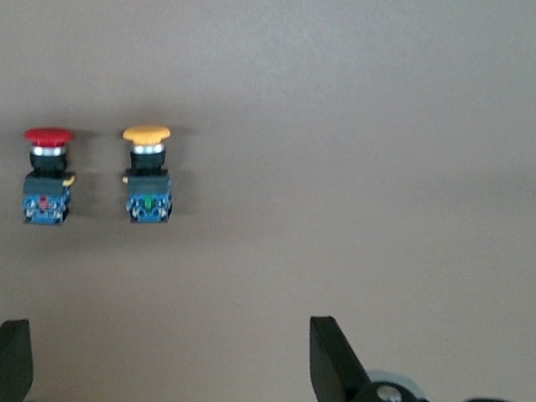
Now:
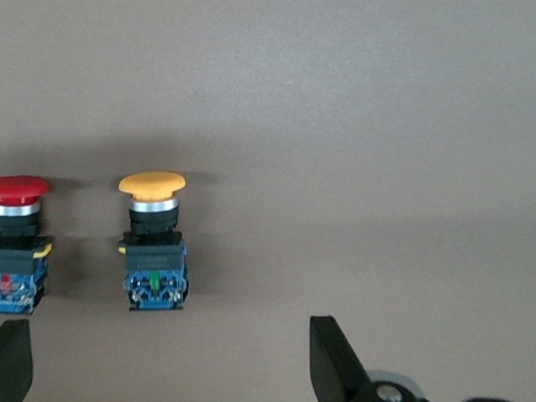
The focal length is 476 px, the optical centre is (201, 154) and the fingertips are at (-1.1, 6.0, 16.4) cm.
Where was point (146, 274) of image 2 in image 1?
[142, 197]
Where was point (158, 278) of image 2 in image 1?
[151, 200]
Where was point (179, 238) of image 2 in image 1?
[166, 172]
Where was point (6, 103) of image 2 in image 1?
[40, 74]
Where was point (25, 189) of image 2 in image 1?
[56, 136]
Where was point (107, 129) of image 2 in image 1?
[114, 94]
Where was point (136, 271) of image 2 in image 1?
[135, 194]
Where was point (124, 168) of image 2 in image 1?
[126, 122]
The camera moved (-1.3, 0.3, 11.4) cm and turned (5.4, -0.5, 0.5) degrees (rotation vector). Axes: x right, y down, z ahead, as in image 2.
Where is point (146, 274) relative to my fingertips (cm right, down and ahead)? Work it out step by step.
In image 1: (142, 197)
Lens distortion: small
With the camera's turn undone = (142, 197) rotated by (-5.4, 0.5, -0.5) degrees = (146, 243)
Shift in y = 243 - 274 = -31 px
Pixels from centre = 243 - 154 = 89 px
Depth = (focal length × move down - pixels from centre × move ahead) / shift = (476 × 0.3 - 89 × 11.4) / (-31) = (142.8 - 1014.6) / (-31) = -871.8 / (-31) = 28.1 cm
Right of the camera = (x - centre x) × depth / focal length = (146 - 201) × 28.1 / 476 = -3.2 cm
Down from the camera = (y - centre y) × depth / focal length = (274 - 154) × 28.1 / 476 = 7.1 cm
From the fingertips = (right, down, depth) - fingertips = (-3.2, 7.1, 28.1) - (-1.1, 6.0, 16.4) = (-2.1, 1.1, 11.7) cm
Between the fingers? no
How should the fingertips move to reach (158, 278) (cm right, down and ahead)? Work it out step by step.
In image 1: (151, 200)
Lens distortion: small
With the camera's turn undone = (151, 200) rotated by (-5.4, 0.5, -0.5) degrees = (155, 246)
Shift in y = 246 - 278 = -32 px
Pixels from centre = 246 - 154 = 92 px
Depth = (focal length × move down - pixels from centre × move ahead) / shift = (476 × 0.3 - 92 × 11.4) / (-32) = (142.8 - 1048.8) / (-32) = -906 / (-32) = 28.3 cm
Right of the camera = (x - centre x) × depth / focal length = (158 - 201) × 28.3 / 476 = -2.6 cm
Down from the camera = (y - centre y) × depth / focal length = (278 - 154) × 28.3 / 476 = 7.4 cm
From the fingertips = (right, down, depth) - fingertips = (-2.6, 7.4, 28.3) - (-1.1, 6.0, 16.4) = (-1.5, 1.4, 11.9) cm
Between the fingers? no
